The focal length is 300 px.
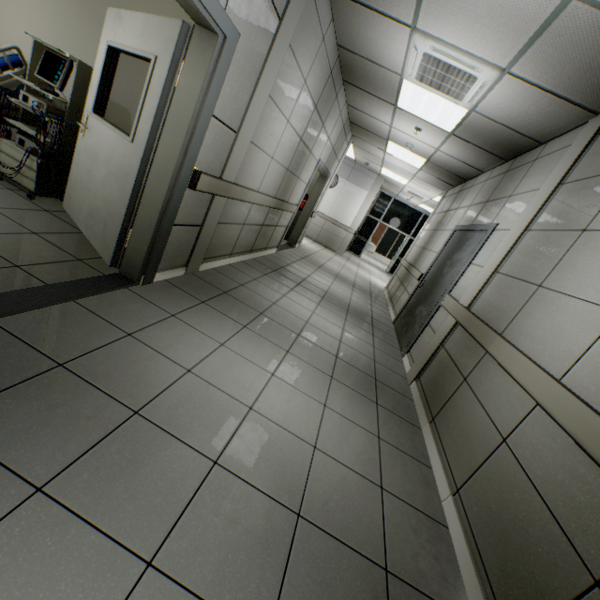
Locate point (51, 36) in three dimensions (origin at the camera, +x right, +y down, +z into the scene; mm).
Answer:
(-3000, -3180, 3615)

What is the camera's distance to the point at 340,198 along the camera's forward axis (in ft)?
38.2

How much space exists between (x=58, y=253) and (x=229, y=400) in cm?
204

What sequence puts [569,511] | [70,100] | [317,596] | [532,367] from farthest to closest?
[70,100], [532,367], [569,511], [317,596]

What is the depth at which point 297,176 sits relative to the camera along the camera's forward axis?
18.1ft

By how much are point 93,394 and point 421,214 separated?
592 inches

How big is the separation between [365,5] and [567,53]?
1.93m

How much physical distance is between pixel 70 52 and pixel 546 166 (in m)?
5.75

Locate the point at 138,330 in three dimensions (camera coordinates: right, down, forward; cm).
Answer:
(-119, 22, 220)

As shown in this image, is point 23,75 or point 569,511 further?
point 23,75

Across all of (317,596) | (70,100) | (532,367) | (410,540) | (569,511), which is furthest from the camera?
(70,100)

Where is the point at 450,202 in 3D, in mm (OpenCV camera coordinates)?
(3630, -2364, 7238)

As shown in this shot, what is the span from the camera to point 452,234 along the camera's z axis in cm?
550

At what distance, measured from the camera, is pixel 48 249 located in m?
2.58

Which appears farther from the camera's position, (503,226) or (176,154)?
(503,226)

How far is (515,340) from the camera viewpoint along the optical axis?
7.61 feet

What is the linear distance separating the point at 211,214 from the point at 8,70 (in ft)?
8.30

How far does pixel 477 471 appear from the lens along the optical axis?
1.98m

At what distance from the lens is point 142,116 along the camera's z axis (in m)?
2.45

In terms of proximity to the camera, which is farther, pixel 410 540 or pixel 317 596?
pixel 410 540

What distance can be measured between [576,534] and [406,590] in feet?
2.60

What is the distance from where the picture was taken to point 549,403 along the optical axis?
5.50 feet

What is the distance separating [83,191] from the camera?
3.10 m
